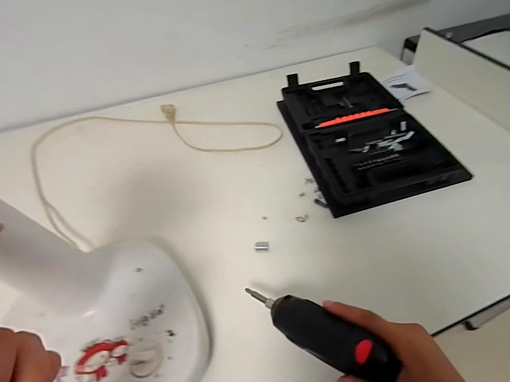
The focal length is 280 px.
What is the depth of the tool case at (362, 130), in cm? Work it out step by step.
Edges: (349, 62), (415, 195)
True span ≈ 28.2 cm
Apparent span = sqrt((415 - 349)^2 + (195 - 62)^2) = 148 px
Depth = focal length * true span / apparent span = 280 * 28.2 / 148 = 53.4 cm
